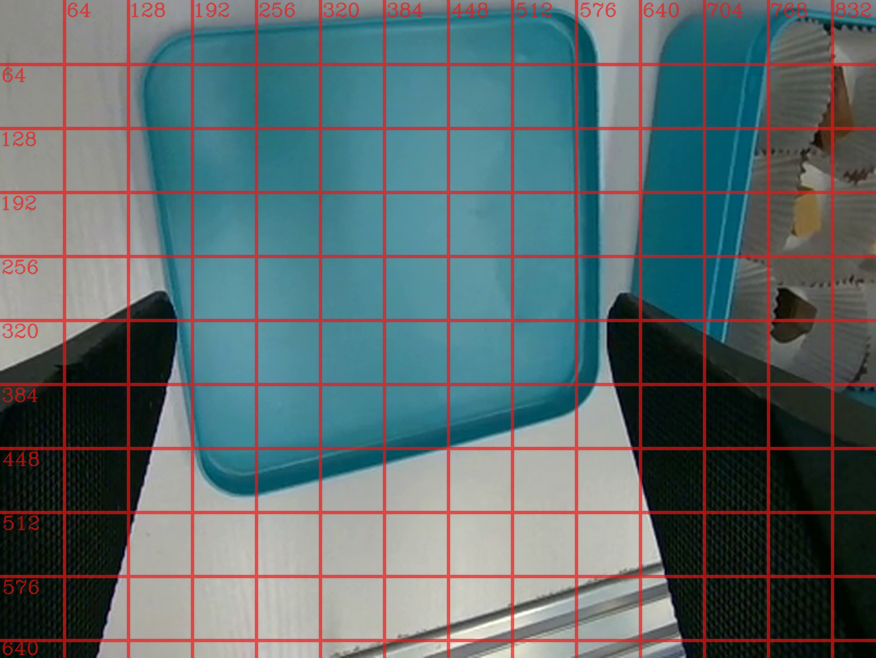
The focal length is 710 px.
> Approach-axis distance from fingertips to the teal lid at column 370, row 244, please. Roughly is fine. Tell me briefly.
Roughly 102 mm ahead of the tips.
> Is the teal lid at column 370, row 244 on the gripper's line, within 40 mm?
No.
